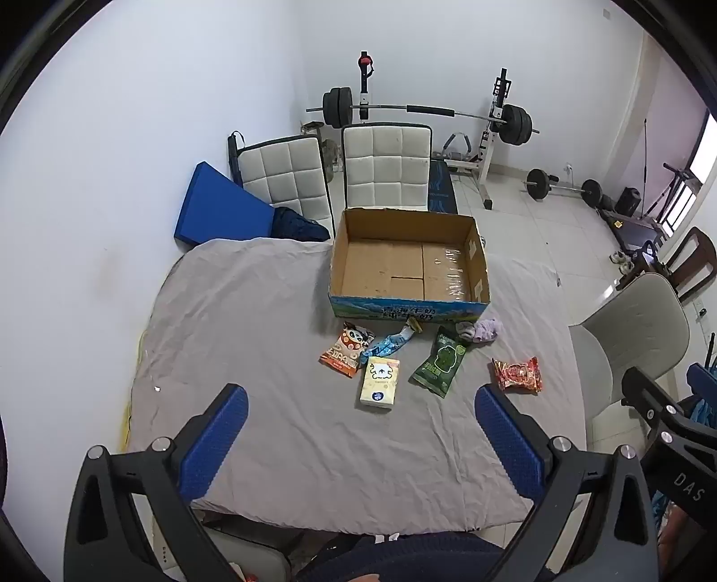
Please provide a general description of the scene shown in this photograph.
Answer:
The photograph shows a white-walled room with a table covered by a grey cloth, on which an open cardboard box and several colourful packages are placed. Chairs stand around the table, and exercise equipment, including barbells, is visible in the background. Black gripper parts with blue pads extend into the view from the lower edge.
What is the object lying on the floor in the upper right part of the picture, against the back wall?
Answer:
It is a barbell with dark weight plates.
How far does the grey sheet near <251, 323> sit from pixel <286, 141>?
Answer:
Approximately 64.8 cm.
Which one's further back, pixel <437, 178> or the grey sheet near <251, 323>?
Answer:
Pixel <437, 178>.
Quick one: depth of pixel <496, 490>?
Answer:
Approximately 32.2 cm.
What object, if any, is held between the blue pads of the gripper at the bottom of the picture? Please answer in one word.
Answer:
Nothing
